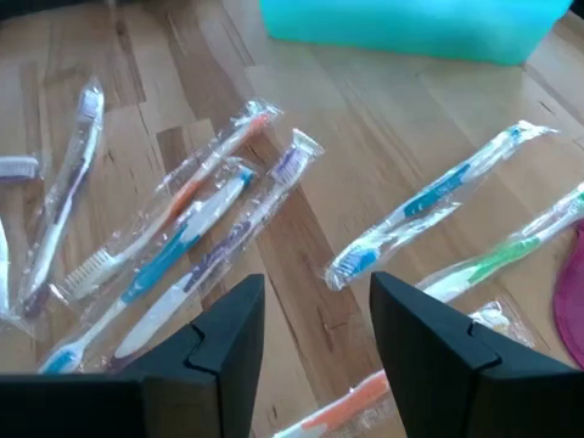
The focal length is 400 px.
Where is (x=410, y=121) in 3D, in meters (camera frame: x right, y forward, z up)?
(0.094, 0.312, 0.077)

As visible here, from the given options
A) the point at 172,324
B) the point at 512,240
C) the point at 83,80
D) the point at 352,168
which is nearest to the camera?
the point at 172,324

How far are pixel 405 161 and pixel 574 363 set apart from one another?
0.160 metres

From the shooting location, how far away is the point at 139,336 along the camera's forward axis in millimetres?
222

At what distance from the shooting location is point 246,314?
0.256 feet

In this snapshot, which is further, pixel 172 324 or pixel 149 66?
pixel 149 66

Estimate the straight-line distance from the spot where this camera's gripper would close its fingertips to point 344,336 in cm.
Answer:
12.8

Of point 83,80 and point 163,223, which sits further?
point 83,80

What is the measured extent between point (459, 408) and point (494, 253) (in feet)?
0.690

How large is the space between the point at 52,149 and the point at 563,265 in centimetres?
37.1

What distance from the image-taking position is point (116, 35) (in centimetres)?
37.9

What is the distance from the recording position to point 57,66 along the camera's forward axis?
357 millimetres

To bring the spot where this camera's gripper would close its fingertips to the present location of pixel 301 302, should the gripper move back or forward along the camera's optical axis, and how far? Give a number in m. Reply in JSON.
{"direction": "forward", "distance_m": 0.127}

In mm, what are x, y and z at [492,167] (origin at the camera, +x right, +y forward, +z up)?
(142, 281, 37)

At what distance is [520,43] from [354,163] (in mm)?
177

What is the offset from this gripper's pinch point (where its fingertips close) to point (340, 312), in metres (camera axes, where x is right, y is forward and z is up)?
(0.019, 0.124, -0.037)

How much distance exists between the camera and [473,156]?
283 mm

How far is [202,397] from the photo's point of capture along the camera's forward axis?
2.01 inches

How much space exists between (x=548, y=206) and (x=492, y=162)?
4.7cm

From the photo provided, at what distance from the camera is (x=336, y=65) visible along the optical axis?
348 millimetres

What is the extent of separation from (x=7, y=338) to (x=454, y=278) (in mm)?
263

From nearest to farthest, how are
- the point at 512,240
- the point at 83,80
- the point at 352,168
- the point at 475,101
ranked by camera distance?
the point at 512,240
the point at 352,168
the point at 475,101
the point at 83,80

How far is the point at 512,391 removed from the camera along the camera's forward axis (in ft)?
0.167

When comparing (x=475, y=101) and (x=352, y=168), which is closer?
(x=352, y=168)

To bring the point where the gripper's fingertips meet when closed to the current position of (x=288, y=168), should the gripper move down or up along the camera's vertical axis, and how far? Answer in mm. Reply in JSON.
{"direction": "up", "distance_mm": 53}

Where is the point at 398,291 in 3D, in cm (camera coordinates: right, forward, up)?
(2.4, 9.1, -1.7)

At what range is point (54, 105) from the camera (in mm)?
330
